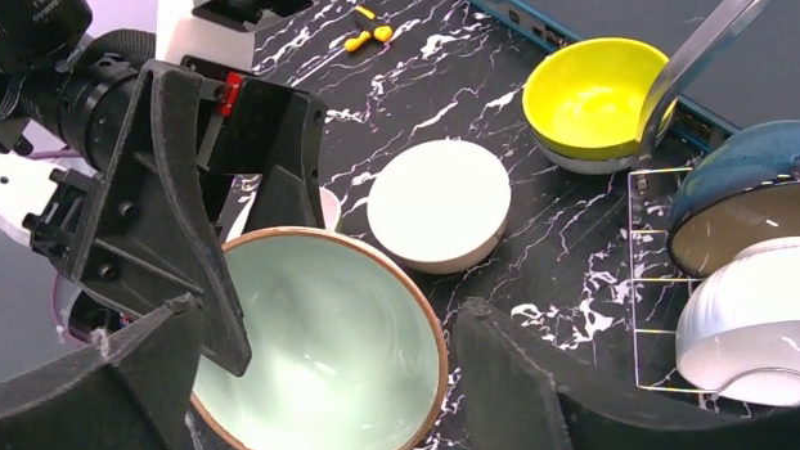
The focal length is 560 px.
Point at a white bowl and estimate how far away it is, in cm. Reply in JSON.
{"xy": [440, 192], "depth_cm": 48.3}
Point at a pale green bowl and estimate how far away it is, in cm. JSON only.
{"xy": [326, 410], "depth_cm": 26.3}
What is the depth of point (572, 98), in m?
0.477
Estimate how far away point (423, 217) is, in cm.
47.7
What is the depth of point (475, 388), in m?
0.130
